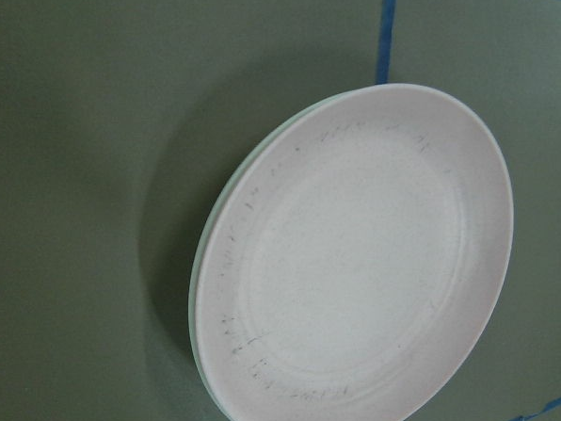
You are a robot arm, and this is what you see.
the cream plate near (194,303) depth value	21.5 centimeters.
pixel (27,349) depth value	21.3 centimeters.
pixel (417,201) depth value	28.8 centimeters.
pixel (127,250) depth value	22.6 centimeters.
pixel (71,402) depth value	22.8 centimeters.
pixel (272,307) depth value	25.7 centimeters.
